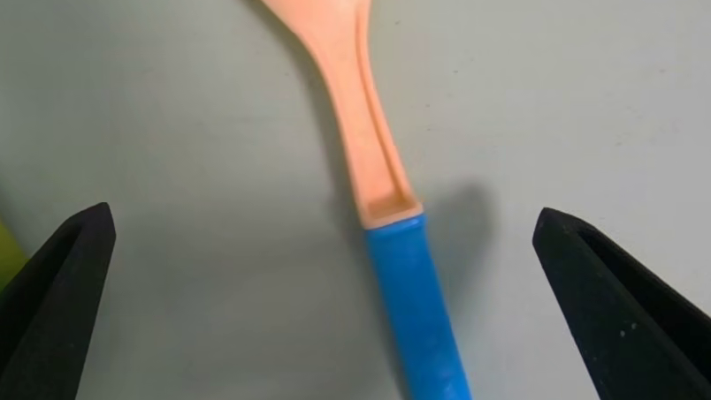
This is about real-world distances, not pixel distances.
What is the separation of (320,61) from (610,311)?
0.08m

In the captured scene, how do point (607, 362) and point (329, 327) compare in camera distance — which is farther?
point (329, 327)

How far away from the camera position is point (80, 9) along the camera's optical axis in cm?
14.3

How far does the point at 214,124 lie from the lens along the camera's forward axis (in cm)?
14.7

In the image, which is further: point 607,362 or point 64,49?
point 64,49

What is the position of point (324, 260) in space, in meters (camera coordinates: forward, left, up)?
(0.150, 0.008, -0.016)

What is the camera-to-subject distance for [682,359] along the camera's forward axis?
82 millimetres

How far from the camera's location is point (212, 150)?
0.15 metres

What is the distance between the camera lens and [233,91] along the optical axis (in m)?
0.15

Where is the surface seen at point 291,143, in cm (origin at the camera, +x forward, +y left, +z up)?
(14.9, 1.7, 1.5)

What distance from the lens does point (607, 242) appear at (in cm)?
11.2

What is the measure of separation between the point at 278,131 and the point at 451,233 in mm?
52

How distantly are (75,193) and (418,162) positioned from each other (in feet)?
0.30

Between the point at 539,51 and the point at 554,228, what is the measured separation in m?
0.05

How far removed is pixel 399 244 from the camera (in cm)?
13.9

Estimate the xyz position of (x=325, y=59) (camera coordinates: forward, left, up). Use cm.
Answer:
(13.7, 0.7, 3.3)

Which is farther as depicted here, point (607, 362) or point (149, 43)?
point (149, 43)

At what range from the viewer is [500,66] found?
6.00 inches

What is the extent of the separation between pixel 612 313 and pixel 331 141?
0.08 meters

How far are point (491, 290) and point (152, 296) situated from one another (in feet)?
0.29

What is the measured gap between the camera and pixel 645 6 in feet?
0.51
